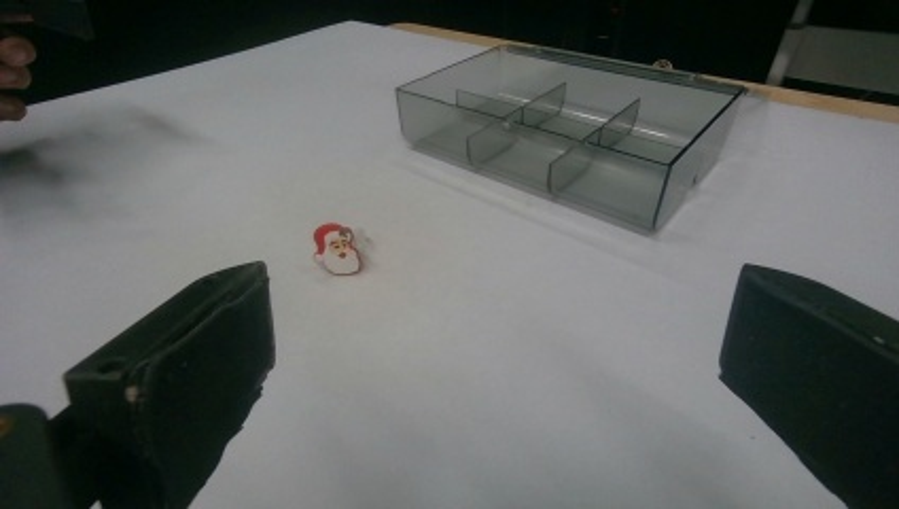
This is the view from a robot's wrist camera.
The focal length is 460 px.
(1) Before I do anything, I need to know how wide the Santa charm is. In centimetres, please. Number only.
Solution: 1.9
